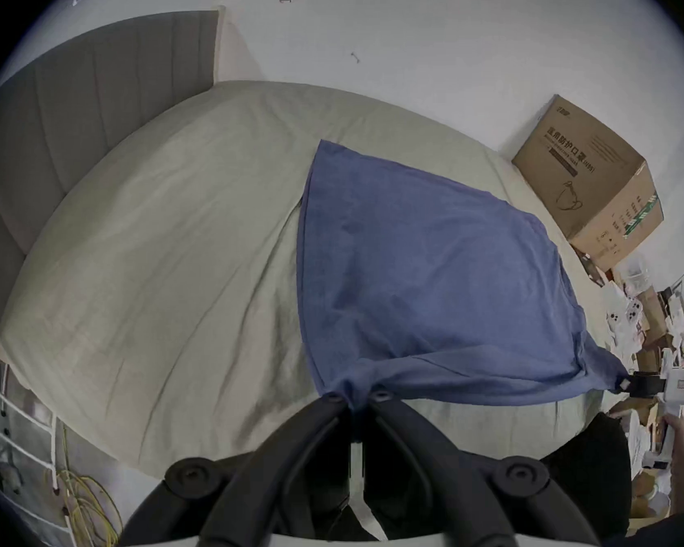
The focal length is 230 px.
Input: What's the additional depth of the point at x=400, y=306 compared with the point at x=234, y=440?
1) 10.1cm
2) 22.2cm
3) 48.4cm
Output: 1
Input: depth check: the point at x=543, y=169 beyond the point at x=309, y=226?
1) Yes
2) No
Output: 1
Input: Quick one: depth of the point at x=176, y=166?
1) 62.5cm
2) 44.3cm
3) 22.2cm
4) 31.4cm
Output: 4
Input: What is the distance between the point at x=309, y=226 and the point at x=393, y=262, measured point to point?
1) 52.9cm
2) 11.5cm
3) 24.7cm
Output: 2
